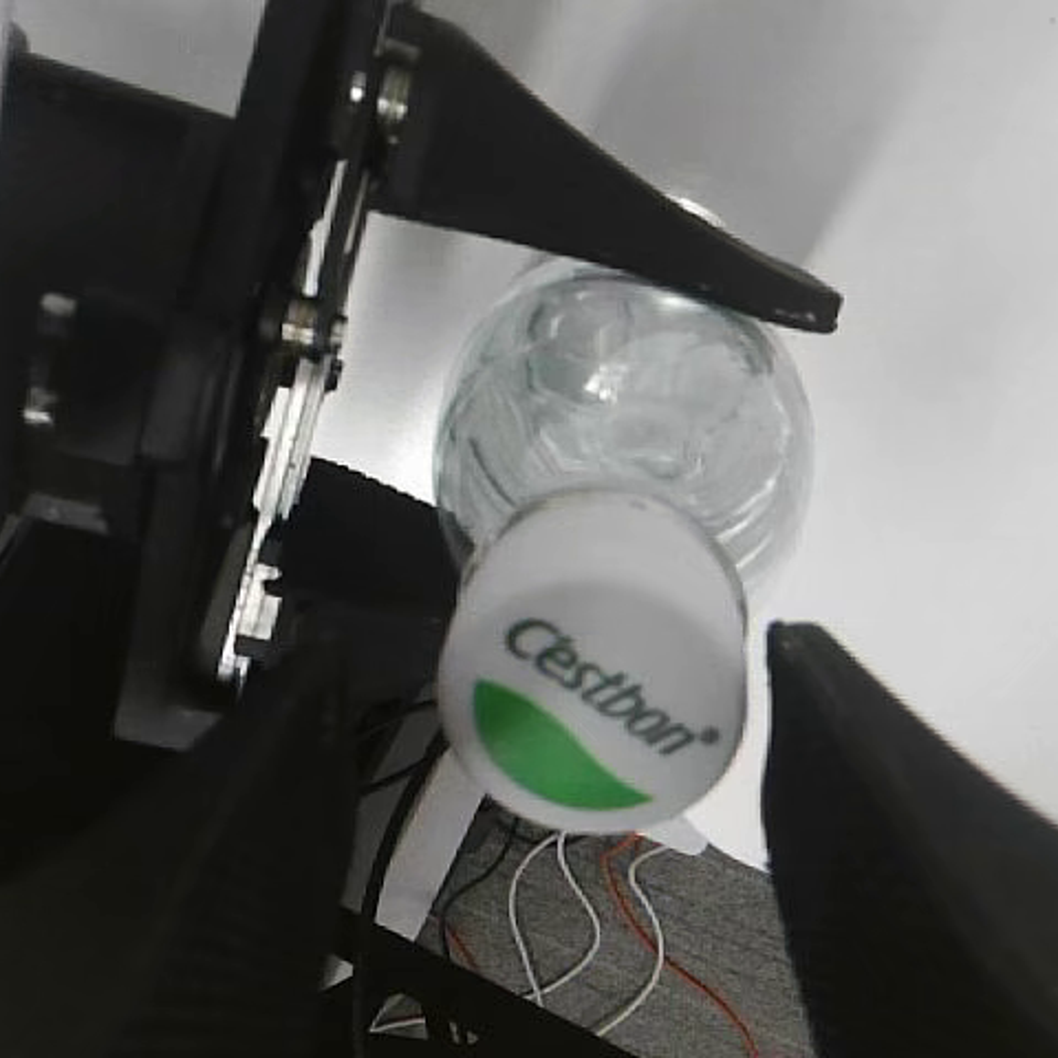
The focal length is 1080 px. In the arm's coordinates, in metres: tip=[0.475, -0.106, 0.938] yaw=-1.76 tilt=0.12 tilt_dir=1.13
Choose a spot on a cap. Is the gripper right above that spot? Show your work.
Cap: at (598, 691)
Where the gripper would land: (559, 715)
Error right in the picture ≈ 0.005 m
Error up in the picture ≈ 0.014 m
Picture right, in the arm's axes = (cos(yaw), sin(yaw)) = (cos(-1.76), sin(-1.76)) = (-0.188, -0.982)
Picture up, in the arm's axes = (-sin(yaw), cos(yaw)) = (0.982, -0.188)
Move = error right × picture right + error up × picture up = 0.005 × (-0.188, -0.982) + 0.014 × (0.982, -0.188) = (0.013, -0.008) m
Goal = tip + move = (0.475, -0.106) + (0.013, -0.008) = (0.488, -0.114) m
Distance to move = √(0.013² + (-0.008)²) = 0.015 m
Lined up (within 0.02 m)? 0.015 < 0.02, so yes
